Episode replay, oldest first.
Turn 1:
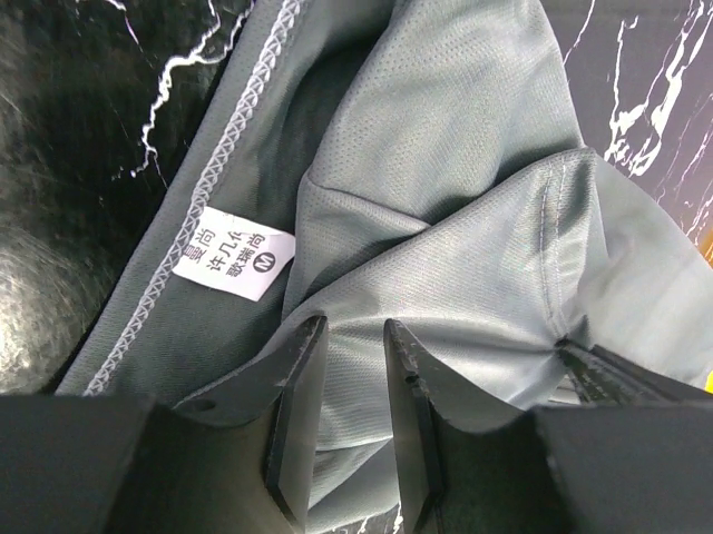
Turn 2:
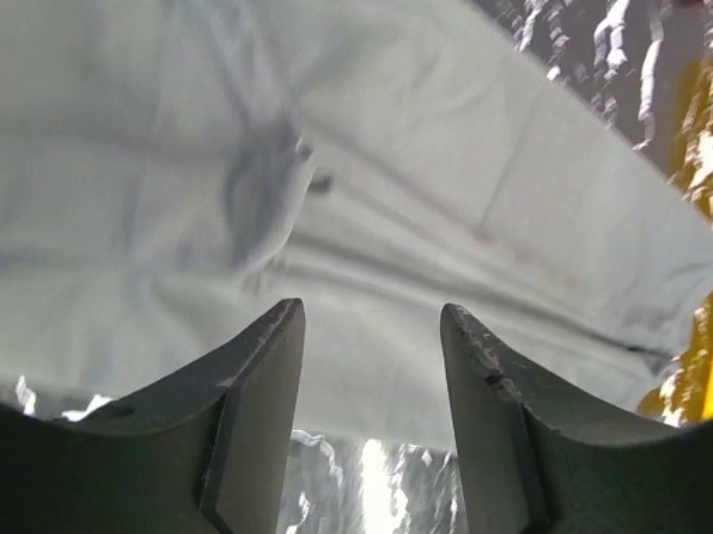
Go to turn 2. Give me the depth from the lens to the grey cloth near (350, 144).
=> 24.8 cm.
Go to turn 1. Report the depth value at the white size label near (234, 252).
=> 12.4 cm.
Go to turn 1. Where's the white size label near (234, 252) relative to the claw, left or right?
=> Left.
